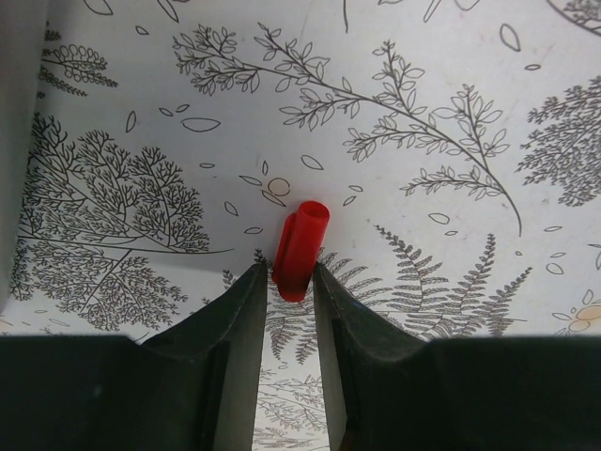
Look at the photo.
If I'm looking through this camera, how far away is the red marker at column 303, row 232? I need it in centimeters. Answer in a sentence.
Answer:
Relative to the camera, the red marker at column 303, row 232 sits at a depth of 12.7cm.
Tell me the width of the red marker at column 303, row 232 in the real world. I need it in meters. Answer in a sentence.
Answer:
Width-wise, the red marker at column 303, row 232 comes in at 0.015m.
